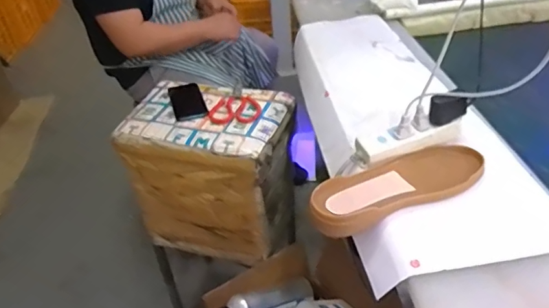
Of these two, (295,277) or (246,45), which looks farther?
(246,45)

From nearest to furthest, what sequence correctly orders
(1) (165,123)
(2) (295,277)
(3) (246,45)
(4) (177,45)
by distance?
(1) (165,123)
(2) (295,277)
(4) (177,45)
(3) (246,45)

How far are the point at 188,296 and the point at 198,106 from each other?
80.8cm

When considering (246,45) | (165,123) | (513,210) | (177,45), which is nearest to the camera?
(513,210)

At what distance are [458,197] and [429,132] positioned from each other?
11.8 centimetres

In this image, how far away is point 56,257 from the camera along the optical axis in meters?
1.78

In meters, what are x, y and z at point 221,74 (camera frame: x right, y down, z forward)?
(-0.176, -0.265, 1.516)

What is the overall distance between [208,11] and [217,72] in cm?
20.1

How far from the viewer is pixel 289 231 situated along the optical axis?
1.33 m

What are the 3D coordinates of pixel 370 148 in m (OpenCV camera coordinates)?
(0.147, -0.008, 0.696)

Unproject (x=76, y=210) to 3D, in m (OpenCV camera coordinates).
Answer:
(-0.845, 0.241, 1.936)

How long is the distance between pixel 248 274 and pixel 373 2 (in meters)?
0.76

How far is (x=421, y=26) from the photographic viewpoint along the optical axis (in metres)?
1.13

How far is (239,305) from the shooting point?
3.442 ft

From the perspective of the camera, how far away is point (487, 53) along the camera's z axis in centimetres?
111.0

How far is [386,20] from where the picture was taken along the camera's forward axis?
1.15 meters

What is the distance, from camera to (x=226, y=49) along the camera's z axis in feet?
4.98

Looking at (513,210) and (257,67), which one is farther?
(257,67)

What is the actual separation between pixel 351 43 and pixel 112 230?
1254mm

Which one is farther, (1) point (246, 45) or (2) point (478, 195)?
(1) point (246, 45)

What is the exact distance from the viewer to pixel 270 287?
1.13 m

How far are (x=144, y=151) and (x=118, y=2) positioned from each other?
858 mm

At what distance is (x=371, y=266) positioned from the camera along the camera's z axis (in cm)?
58.6
